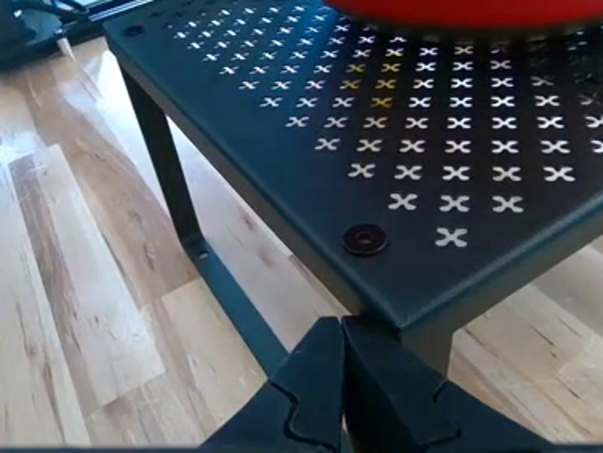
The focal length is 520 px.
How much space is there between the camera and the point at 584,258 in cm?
26.9

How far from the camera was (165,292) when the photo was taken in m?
0.30

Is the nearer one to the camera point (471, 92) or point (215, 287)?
point (471, 92)

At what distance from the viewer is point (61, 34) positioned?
1.964ft

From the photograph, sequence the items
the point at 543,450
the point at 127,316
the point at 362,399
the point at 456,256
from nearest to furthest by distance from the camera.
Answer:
the point at 543,450, the point at 362,399, the point at 456,256, the point at 127,316

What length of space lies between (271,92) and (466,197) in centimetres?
7.8

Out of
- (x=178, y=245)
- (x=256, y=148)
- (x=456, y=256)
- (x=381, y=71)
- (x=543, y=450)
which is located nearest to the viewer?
(x=543, y=450)

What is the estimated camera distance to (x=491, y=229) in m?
0.11

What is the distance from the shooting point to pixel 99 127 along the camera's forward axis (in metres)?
0.46

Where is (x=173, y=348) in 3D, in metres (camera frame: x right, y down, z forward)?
(-0.066, 0.063, 0.264)

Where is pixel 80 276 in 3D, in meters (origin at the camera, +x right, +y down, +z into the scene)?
(-0.135, 0.031, 0.316)

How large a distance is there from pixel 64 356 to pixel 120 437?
65mm

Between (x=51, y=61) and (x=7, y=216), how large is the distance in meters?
0.29

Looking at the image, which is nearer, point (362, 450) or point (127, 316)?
point (362, 450)

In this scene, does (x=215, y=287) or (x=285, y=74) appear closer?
(x=285, y=74)

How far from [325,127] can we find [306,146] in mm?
10

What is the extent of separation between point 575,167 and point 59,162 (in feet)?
1.32

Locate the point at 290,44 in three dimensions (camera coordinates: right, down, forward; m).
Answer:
(-0.004, -0.066, 0.194)

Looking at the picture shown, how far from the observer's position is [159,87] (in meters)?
0.19

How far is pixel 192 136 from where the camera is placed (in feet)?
0.56

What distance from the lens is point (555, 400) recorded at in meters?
0.21

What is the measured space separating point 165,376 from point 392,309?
0.608 ft

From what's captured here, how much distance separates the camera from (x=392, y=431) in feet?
0.22
